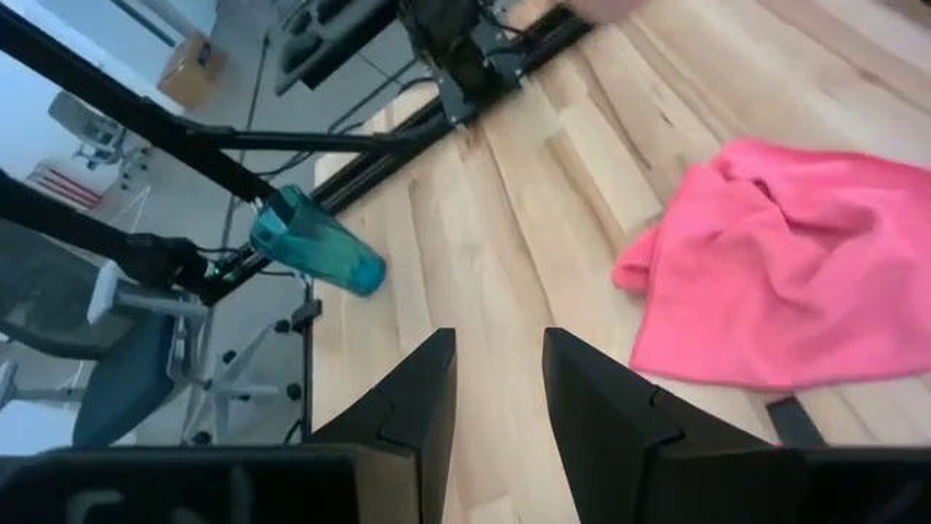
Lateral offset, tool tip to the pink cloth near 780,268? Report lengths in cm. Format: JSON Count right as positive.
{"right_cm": 21.7}
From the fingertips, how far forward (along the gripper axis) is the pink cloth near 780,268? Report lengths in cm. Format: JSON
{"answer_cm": 21.8}
